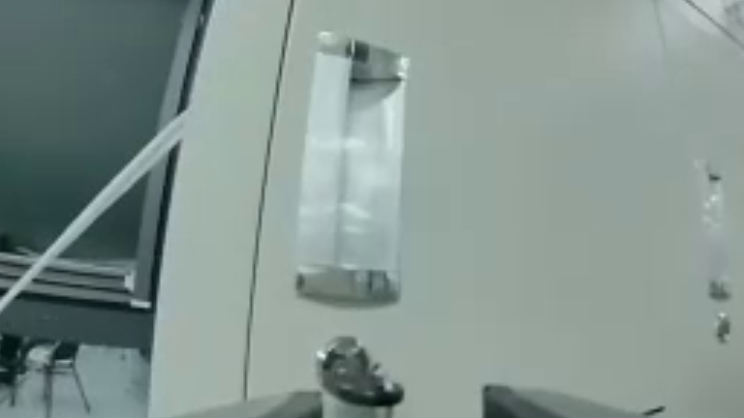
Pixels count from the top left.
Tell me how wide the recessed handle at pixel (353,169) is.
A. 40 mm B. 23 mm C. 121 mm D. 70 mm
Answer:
A. 40 mm
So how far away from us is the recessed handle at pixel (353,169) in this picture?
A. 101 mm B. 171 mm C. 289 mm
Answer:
B. 171 mm
